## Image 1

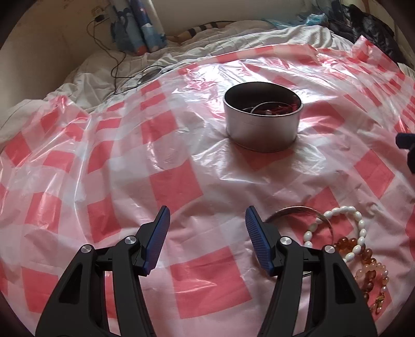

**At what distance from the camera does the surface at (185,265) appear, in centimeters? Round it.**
12

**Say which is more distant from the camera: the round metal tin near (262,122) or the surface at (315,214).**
round metal tin near (262,122)

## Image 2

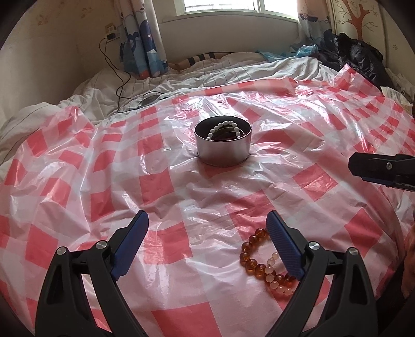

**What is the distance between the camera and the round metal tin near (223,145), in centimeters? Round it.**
23

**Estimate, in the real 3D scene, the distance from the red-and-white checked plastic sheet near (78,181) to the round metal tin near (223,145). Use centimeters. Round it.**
29

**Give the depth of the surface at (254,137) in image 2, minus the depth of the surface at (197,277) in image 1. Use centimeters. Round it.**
19

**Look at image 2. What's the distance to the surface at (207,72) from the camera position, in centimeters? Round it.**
73

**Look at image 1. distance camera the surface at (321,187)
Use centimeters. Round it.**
12

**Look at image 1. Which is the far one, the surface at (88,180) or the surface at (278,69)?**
surface at (278,69)

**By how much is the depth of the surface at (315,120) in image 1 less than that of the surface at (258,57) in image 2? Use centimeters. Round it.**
64

